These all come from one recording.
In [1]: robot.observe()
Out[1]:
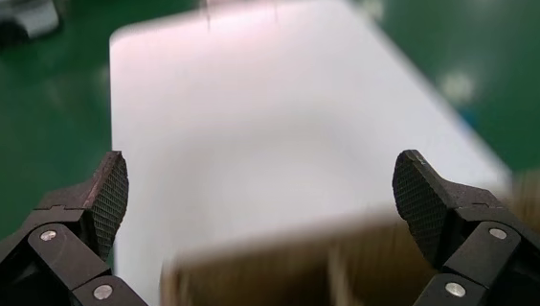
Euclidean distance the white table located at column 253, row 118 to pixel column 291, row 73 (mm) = 140
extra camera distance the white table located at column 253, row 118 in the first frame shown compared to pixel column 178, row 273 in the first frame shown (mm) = 478
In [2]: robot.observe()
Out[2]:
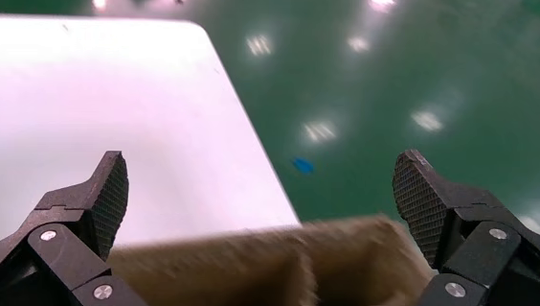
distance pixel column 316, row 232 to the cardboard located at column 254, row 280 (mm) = 67
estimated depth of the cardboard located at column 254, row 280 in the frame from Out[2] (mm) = 361
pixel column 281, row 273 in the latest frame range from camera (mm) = 362
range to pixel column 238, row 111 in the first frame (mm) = 754
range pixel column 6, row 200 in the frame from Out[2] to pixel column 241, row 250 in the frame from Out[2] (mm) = 439
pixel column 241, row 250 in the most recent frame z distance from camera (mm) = 335
